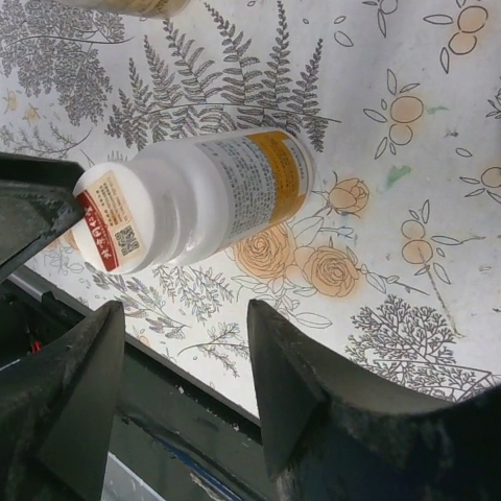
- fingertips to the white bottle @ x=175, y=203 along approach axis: 3 cm.
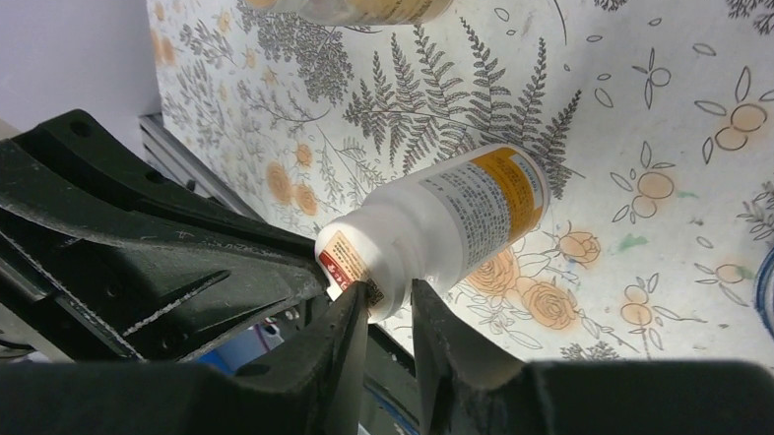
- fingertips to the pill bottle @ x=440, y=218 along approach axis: 2 cm.
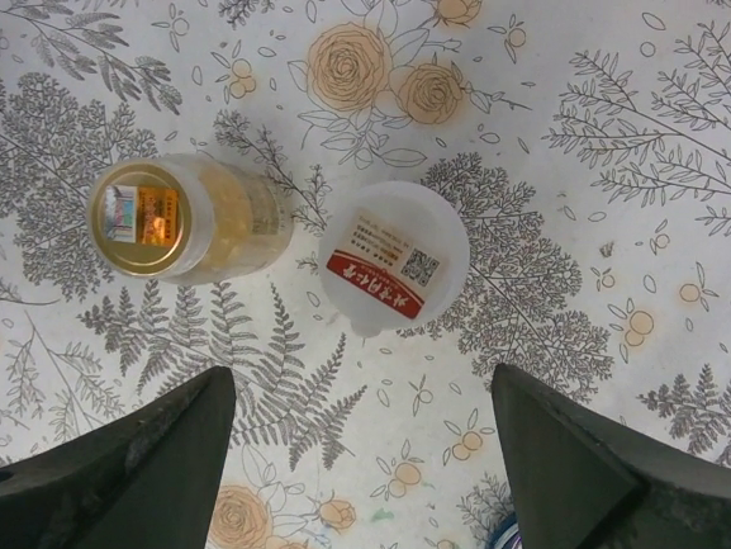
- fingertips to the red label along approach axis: 3 cm.
